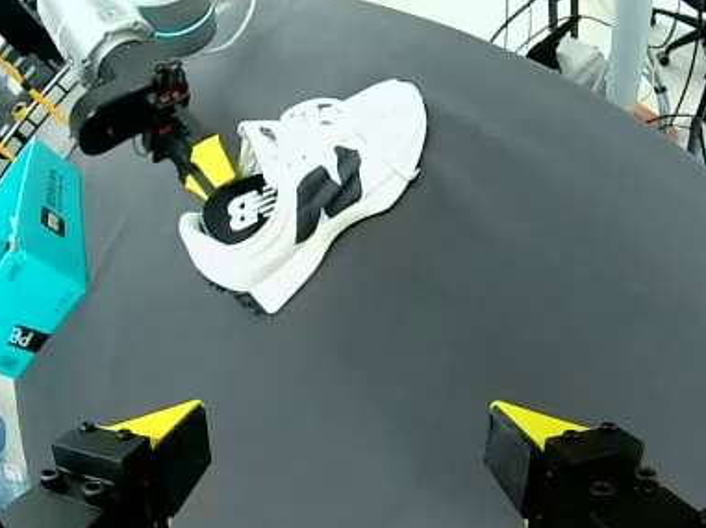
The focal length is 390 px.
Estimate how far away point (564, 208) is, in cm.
32.0
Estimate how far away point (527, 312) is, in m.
0.295
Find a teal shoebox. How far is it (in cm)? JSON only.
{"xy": [25, 275], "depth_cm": 43.5}
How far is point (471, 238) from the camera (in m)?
0.341
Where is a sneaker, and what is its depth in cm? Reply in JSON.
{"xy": [325, 167], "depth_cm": 34.2}
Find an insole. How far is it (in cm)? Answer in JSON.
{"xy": [243, 204], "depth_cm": 32.3}
